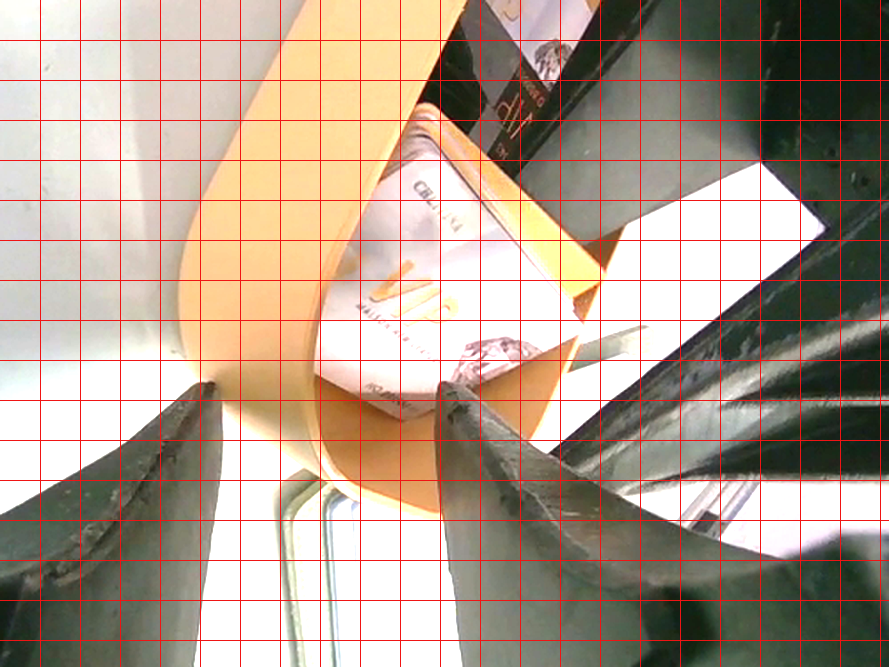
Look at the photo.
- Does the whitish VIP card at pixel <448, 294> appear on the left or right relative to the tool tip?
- Right
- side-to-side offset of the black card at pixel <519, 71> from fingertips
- 49 millimetres right
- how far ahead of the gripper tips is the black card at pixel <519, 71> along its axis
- Roughly 88 millimetres
